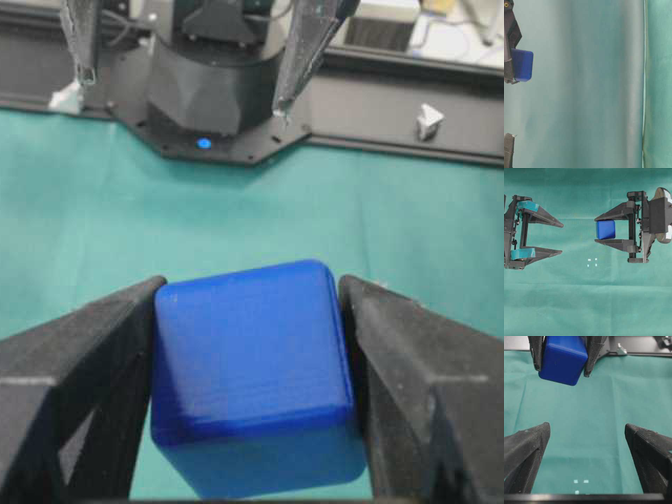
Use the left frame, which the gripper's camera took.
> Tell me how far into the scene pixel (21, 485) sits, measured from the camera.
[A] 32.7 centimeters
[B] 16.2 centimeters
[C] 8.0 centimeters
[C]
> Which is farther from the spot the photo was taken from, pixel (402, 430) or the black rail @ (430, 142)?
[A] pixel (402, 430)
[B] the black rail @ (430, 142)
[B]
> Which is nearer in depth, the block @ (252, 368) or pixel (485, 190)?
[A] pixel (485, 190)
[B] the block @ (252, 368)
[B]
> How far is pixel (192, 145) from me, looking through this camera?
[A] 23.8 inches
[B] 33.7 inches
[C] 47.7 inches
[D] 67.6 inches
[A]
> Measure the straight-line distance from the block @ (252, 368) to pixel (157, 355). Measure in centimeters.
1.9 centimeters
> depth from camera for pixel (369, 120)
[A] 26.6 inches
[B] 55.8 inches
[A]
